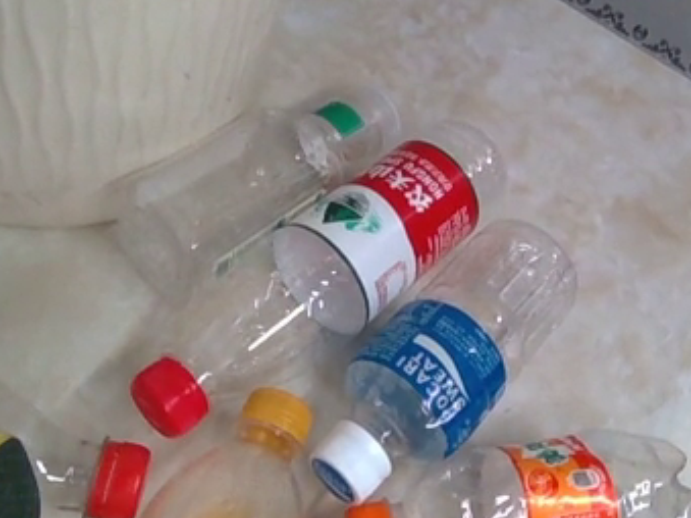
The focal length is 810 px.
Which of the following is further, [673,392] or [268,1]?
[673,392]

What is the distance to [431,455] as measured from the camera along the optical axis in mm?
360

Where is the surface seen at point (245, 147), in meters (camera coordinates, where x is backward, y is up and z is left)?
(-0.429, 0.059, 0.052)

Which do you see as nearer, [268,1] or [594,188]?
[268,1]

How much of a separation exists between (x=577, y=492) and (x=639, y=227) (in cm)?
22.4

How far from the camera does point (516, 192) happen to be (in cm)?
49.8

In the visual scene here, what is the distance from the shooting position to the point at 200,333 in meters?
0.392

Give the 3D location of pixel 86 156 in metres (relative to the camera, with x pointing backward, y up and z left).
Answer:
(-0.367, 0.047, 0.115)

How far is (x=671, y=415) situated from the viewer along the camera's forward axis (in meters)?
0.434

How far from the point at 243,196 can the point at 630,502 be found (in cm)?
22.7

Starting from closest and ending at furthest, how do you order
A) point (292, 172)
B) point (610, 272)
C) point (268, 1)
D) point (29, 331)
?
point (268, 1) → point (29, 331) → point (292, 172) → point (610, 272)

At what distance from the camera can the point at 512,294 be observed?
14.78 inches

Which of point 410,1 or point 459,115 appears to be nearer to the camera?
point 459,115

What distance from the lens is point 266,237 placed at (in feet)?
1.291

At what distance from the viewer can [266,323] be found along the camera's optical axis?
388 mm

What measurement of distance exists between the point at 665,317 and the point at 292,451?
0.249 meters

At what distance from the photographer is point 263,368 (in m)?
0.394

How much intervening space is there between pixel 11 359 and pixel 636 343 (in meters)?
0.326

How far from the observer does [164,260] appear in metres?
0.392

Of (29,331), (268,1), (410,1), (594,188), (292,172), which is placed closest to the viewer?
(268,1)

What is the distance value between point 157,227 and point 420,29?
27.1cm

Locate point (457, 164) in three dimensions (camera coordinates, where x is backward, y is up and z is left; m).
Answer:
(-0.413, 0.050, -0.059)

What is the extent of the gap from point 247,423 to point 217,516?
42 mm
